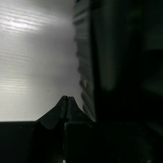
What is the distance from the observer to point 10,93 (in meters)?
0.181

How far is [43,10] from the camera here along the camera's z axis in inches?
6.20

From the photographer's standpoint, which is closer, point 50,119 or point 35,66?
point 50,119

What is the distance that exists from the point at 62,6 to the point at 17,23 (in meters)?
0.060

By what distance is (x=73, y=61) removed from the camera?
18.8 cm

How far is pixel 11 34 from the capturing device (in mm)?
157

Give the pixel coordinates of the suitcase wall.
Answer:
[117, 68]

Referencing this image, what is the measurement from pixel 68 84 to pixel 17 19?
0.350ft

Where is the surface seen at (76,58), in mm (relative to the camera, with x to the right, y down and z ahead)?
(-8, -33, 188)

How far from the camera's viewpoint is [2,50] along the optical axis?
160 millimetres

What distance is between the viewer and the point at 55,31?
16.9 centimetres

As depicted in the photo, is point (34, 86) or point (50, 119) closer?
point (50, 119)

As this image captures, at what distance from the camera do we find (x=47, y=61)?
17.8 centimetres

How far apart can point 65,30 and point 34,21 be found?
0.039m

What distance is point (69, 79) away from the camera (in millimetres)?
195

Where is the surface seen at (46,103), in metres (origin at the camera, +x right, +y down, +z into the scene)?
(-0.054, 0.033, 0.199)

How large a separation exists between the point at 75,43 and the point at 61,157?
14.3cm

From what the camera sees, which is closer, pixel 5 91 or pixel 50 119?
pixel 50 119
